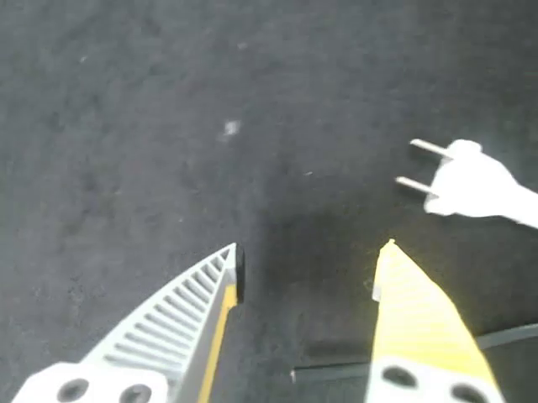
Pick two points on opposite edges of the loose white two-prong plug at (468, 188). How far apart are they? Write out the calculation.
Actual span ~ 2.3 cm
Opposite edges: (464, 216), (475, 142)
Span in pixels = sqrt((475 - 464)**2 + (216 - 142)**2) = 75 px
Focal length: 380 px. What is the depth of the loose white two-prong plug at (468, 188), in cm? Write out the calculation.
Distance = focal length * actual span / span in pixels = 380 * 2.3 / 75 = 11.7 cm
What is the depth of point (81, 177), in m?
0.14
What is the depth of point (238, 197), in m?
0.14
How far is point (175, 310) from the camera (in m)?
0.10
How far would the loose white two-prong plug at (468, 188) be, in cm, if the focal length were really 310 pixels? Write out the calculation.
Distance = focal length * actual span / span in pixels = 310 * 2.3 / 75 = 9.5 cm
